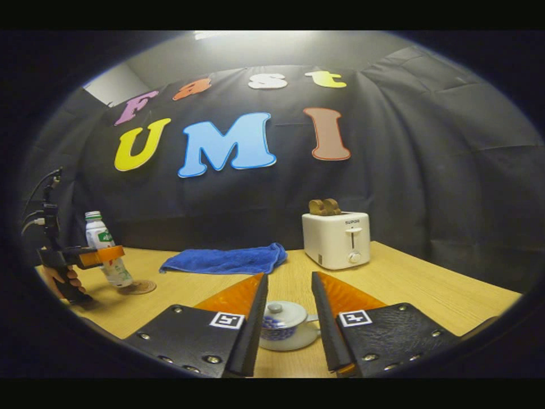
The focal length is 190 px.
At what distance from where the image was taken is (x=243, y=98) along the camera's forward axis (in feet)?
2.236

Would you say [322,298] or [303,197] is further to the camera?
[303,197]

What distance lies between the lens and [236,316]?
7.2cm

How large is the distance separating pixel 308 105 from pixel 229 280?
0.765m

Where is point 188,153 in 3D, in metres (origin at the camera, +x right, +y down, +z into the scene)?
(-0.324, -0.225, 0.621)

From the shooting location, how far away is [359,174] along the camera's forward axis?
61.1 centimetres

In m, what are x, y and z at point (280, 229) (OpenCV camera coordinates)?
(0.028, 0.096, 0.614)

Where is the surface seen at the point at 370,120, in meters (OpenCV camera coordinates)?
(0.418, -0.412, 0.619)

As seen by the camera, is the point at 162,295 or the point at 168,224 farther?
the point at 168,224

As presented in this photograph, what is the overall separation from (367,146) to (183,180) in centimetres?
71.9

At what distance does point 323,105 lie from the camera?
2.138 ft

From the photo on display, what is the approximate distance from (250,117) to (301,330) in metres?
0.731

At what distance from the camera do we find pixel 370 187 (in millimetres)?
603

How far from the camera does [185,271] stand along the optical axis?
1.423 ft

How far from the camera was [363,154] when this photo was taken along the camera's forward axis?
24.17 inches

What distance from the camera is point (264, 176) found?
60.4cm

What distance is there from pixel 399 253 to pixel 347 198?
0.290m

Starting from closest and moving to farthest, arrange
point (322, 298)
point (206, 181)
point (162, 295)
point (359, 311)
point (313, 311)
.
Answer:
point (359, 311), point (322, 298), point (313, 311), point (162, 295), point (206, 181)

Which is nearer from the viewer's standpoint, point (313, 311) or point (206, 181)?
point (313, 311)

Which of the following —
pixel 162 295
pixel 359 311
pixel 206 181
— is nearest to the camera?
pixel 359 311

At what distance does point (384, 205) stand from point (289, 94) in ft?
2.190

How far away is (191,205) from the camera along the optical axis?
611 mm

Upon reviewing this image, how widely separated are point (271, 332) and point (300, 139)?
2.086 feet
